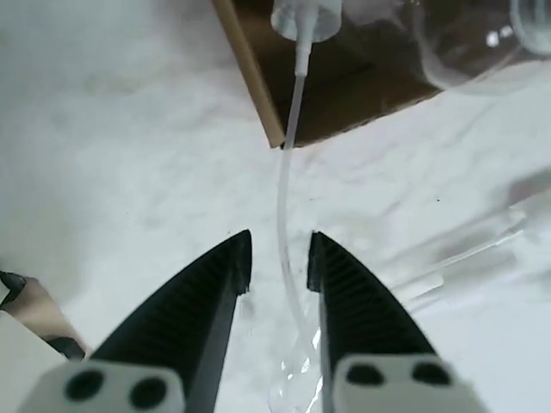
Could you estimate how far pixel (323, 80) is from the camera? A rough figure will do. 19 cm.
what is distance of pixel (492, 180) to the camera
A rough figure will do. 22 cm.
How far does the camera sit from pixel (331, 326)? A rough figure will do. 10 cm.
